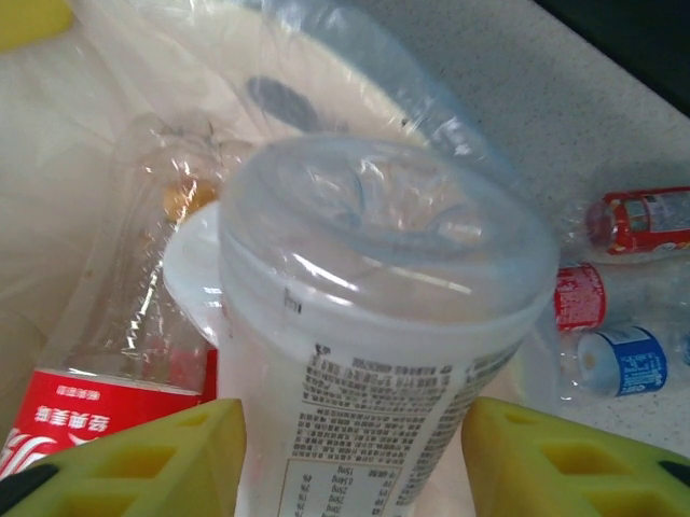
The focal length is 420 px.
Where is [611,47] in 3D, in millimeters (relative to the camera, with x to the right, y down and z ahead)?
(300, -243, 472)

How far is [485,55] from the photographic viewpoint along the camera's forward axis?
18.63 inches

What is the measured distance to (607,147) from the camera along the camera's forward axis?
0.45 meters

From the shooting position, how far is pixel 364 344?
0.230ft

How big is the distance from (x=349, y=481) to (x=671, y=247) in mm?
431

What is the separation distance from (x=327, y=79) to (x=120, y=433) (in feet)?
0.36

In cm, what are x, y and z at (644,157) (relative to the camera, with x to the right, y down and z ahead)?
(32.1, -11.4, 45.1)

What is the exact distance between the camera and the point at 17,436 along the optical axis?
140 mm

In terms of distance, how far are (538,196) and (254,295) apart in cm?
42.7

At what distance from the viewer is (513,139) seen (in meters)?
0.45

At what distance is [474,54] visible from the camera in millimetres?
473

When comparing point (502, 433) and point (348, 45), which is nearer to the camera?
point (502, 433)

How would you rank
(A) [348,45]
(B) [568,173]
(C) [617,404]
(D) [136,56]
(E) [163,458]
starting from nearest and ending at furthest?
(E) [163,458] < (A) [348,45] < (D) [136,56] < (C) [617,404] < (B) [568,173]

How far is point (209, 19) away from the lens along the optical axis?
5.15 inches

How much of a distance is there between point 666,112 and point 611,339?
28.6 centimetres

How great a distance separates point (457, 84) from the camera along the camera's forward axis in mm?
464

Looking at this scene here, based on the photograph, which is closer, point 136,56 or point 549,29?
point 136,56
